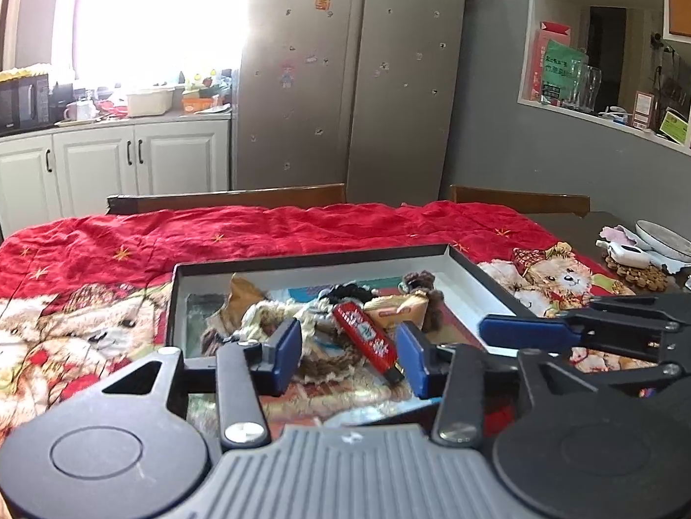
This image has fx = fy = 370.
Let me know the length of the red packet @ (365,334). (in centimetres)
8.1 cm
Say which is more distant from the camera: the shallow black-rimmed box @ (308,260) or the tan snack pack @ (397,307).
the shallow black-rimmed box
